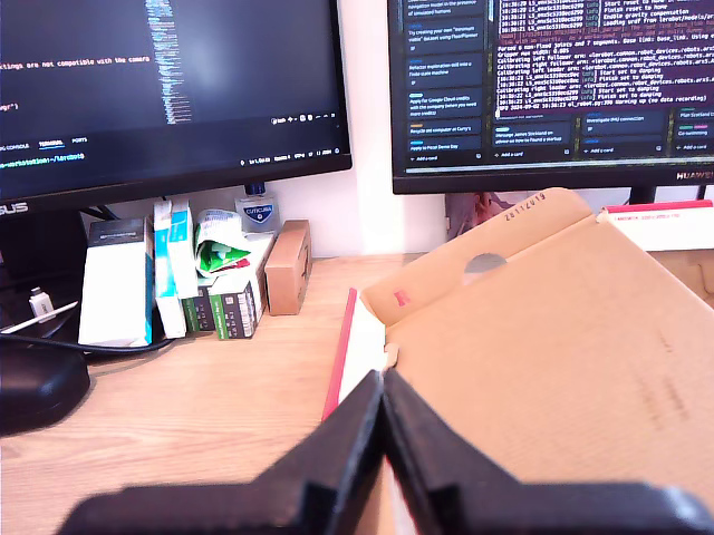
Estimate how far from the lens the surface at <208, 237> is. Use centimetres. Somewhere near 47.5 cm.
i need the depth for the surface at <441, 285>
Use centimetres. Somewhere near 46.0 cm.
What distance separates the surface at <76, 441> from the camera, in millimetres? That's 359 mm.
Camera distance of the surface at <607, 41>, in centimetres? 44.1 cm from the camera.
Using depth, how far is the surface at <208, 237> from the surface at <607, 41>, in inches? My estimate is 15.6 in.
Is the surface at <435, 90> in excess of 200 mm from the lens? yes
